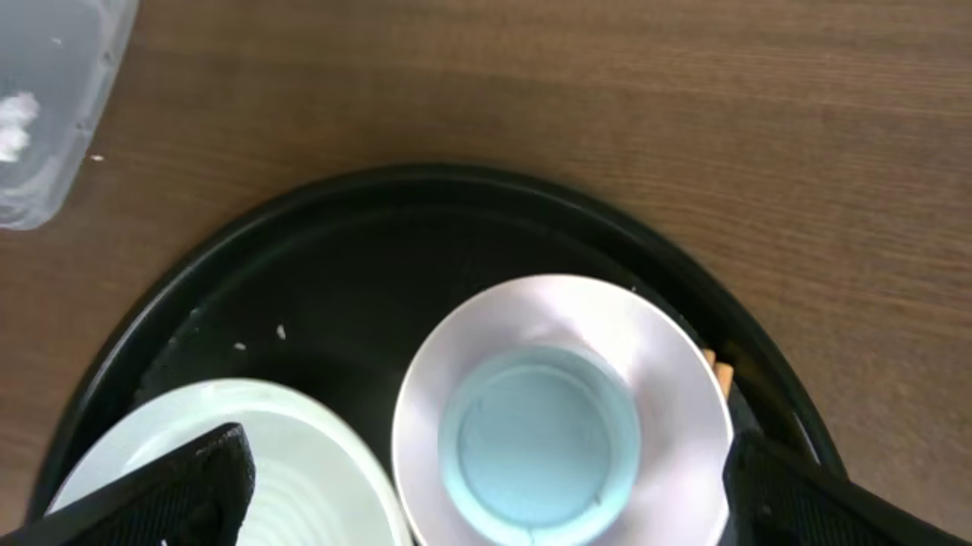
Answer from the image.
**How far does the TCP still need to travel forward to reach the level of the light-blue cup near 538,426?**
9.1 cm

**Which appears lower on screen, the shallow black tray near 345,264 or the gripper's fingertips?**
The gripper's fingertips

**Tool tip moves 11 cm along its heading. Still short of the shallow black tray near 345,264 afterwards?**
Yes

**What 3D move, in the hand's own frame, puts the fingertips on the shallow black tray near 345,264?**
7.2 cm to the left, 3.3 cm down and 16.4 cm forward

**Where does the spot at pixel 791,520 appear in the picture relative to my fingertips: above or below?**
Below

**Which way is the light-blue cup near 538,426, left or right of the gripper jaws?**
Right

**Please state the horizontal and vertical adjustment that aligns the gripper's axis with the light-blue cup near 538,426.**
2.4 cm to the right and 7.6 cm down

